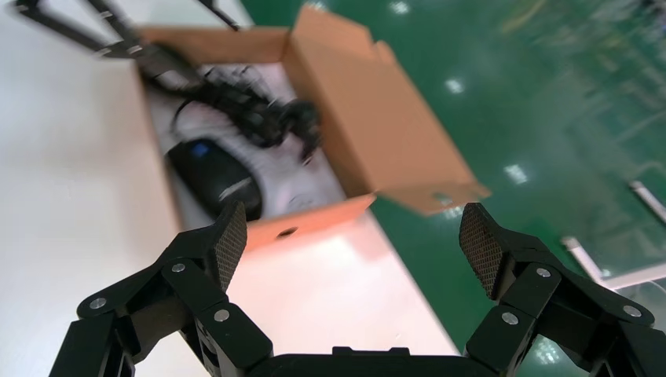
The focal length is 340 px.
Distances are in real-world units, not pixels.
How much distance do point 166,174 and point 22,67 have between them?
0.181m

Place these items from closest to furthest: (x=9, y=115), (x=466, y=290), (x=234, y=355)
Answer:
(x=234, y=355)
(x=9, y=115)
(x=466, y=290)

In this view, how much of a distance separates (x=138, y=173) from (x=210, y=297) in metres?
0.283

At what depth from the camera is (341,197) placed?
36.4 cm

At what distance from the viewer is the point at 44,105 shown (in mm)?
314

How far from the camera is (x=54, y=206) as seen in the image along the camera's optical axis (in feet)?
0.911

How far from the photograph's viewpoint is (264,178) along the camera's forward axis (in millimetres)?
336

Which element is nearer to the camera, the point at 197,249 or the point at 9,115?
the point at 197,249

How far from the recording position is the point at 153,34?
0.313m

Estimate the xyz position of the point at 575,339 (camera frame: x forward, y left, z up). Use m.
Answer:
(0.093, -0.066, -0.040)

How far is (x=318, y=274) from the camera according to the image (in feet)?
1.120

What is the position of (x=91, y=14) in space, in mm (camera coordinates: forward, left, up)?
(385, 277, 202)

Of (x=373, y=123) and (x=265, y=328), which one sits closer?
(x=265, y=328)

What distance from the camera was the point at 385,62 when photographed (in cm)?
48.6

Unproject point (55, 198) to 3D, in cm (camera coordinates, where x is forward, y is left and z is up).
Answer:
(28.0, 23.1, -0.5)

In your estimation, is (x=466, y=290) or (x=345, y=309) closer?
(x=345, y=309)

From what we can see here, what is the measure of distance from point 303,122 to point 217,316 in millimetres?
288

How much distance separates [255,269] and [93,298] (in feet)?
0.776

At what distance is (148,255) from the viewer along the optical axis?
0.947 feet

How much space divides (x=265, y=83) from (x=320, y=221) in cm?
17.4

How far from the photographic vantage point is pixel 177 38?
0.326 m

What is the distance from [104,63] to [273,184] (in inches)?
8.99

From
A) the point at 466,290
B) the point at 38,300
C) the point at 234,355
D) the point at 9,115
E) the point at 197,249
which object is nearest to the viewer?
the point at 234,355
